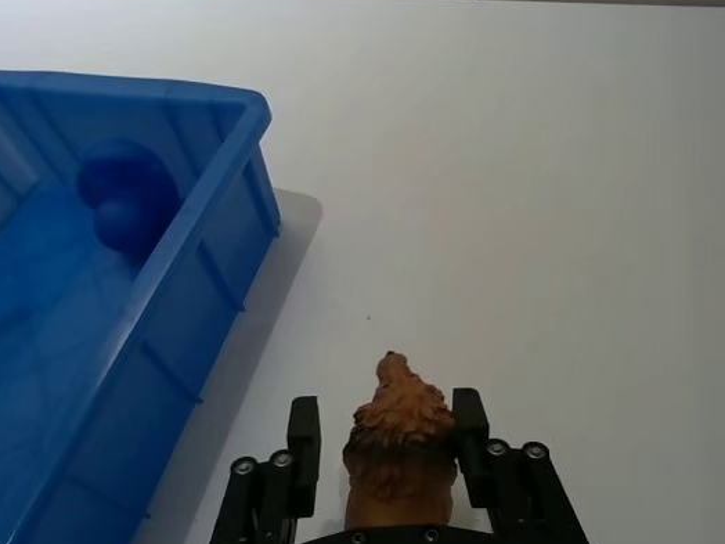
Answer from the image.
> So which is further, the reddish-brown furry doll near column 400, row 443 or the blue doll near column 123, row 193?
blue doll
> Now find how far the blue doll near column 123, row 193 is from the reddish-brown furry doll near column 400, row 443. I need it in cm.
18.6
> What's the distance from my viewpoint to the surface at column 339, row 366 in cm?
23.5
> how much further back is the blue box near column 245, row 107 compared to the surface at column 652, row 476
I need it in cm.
4.4
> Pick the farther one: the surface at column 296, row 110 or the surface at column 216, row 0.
surface at column 216, row 0
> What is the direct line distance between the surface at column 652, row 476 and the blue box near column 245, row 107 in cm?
21.8
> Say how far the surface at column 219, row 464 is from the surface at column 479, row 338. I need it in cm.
11.9
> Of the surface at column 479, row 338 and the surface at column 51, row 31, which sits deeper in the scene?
surface at column 51, row 31
